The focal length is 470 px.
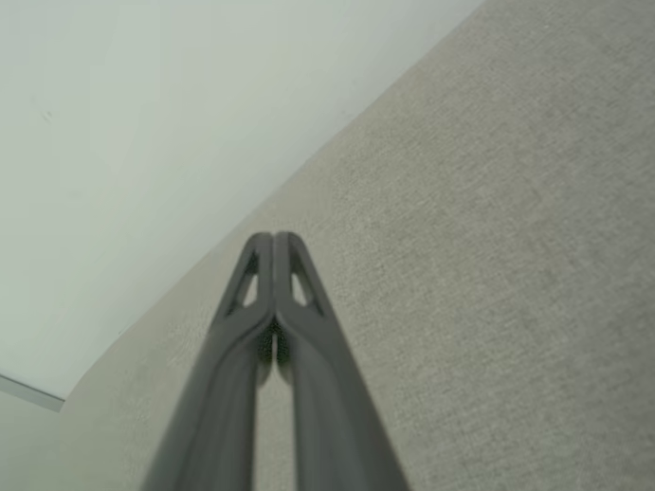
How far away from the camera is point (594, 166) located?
0.687 ft

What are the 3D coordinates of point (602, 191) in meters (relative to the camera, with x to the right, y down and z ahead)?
(0.111, -0.022, 0.201)

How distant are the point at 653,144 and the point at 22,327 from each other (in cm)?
101.9

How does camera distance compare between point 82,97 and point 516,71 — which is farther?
point 82,97

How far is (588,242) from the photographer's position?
0.195 meters

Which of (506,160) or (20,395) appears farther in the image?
(20,395)

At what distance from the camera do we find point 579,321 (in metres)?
0.182

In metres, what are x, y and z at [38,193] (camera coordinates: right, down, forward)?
(-0.447, -0.080, 0.669)

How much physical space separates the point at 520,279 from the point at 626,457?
7.4 centimetres

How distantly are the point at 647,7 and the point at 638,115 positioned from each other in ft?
0.236

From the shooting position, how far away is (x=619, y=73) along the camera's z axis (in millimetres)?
225

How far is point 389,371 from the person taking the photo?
0.230 m

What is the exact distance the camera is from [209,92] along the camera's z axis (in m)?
0.583

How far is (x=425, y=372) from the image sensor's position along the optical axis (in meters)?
0.215

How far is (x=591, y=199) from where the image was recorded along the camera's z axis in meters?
0.203

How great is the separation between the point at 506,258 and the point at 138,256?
0.671m

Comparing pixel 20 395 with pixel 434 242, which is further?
pixel 20 395

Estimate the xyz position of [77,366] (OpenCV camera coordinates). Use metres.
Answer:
(-0.535, 0.260, 0.952)

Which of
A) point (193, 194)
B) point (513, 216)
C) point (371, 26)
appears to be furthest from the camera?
point (193, 194)

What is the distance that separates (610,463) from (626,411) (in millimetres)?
17

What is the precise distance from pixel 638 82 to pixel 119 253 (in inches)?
28.74

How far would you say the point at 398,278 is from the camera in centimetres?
25.8

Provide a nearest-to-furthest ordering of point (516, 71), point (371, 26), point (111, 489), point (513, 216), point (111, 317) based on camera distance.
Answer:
1. point (513, 216)
2. point (516, 71)
3. point (111, 489)
4. point (371, 26)
5. point (111, 317)
